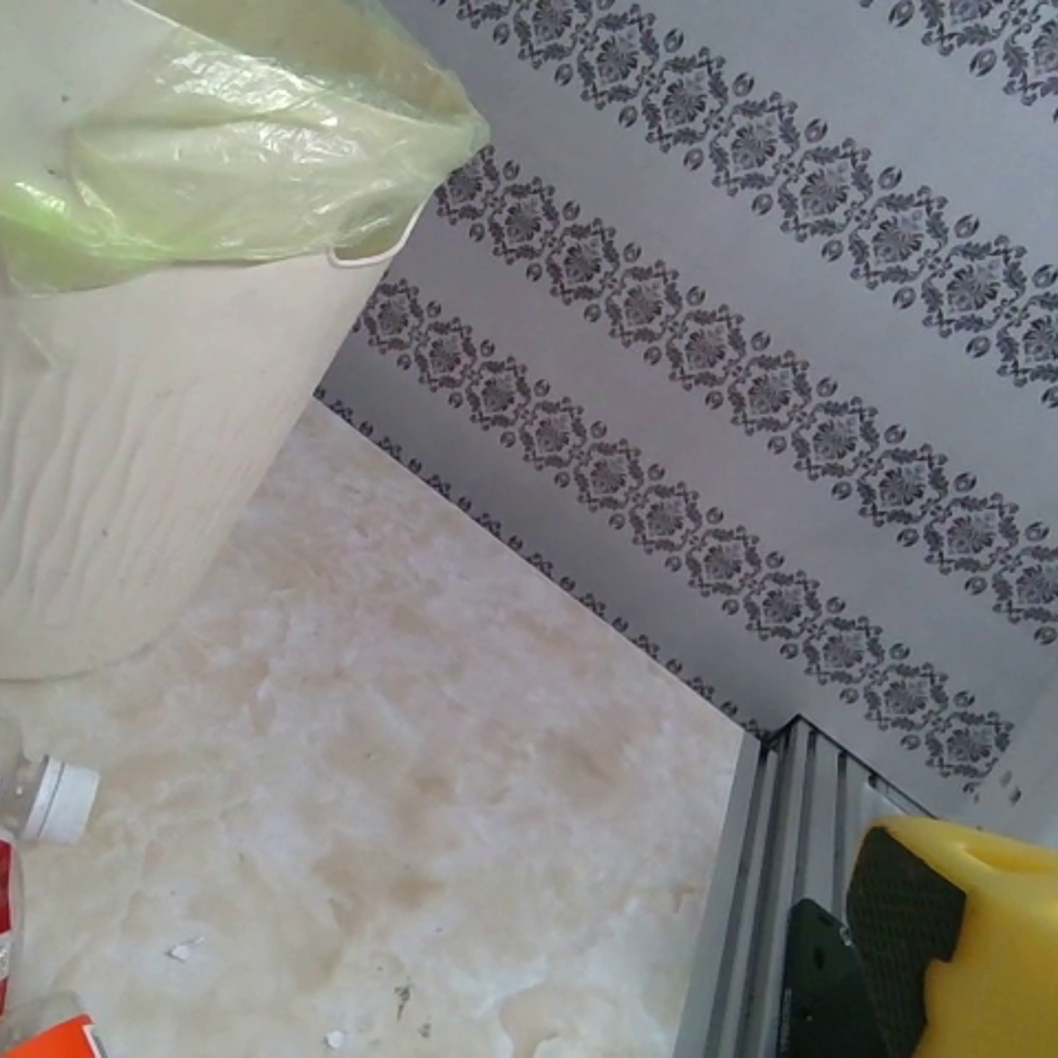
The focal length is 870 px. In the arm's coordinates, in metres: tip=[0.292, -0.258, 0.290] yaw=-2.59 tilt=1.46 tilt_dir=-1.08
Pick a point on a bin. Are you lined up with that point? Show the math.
Bin: pixel (9, 486)
Going straight down, the gripper lands: below the image
Error right in the image ≈ -0.097 m
Error up in the image ≈ 0.216 m
Image right, in the arm's axes = (cos(yaw), sin(yaw)) = (cos(-2.59), sin(-2.59)) = (-0.852, -0.524)
Image up, in the arm's axes = (-sin(yaw), cos(yaw)) = (0.524, -0.852)
Move = error right × image right + error up × image up = -0.097 × (-0.852, -0.524) + 0.216 × (0.524, -0.852) = (0.196, -0.133) m
Goal = tip + move = (0.292, -0.258) + (0.196, -0.133) = (0.488, -0.391) m
Distance to move = √(0.196² + (-0.133)²) = 0.237 m
Lined up (within 0.02 m)? 0.237 ≥ 0.02, so no
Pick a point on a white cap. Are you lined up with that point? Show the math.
White cap: pixel (62, 803)
Going straight down, the gripper lands: below the image
Error right in the image ≈ -0.036 m
Error up in the image ≈ 0.157 m
Image right, in the arm's axes = (cos(yaw), sin(yaw)) = (cos(-2.59), sin(-2.59)) = (-0.852, -0.524)
Image up, in the arm's axes = (-sin(yaw), cos(yaw)) = (0.524, -0.852)
Move = error right × image right + error up × image up = -0.036 × (-0.852, -0.524) + 0.157 × (0.524, -0.852) = (0.113, -0.115) m
Goal = tip + move = (0.292, -0.258) + (0.113, -0.115) = (0.405, -0.373) m
Distance to move = √(0.113² + (-0.115)²) = 0.161 m
Lined up (within 0.02 m)? 0.161 ≥ 0.02, so no
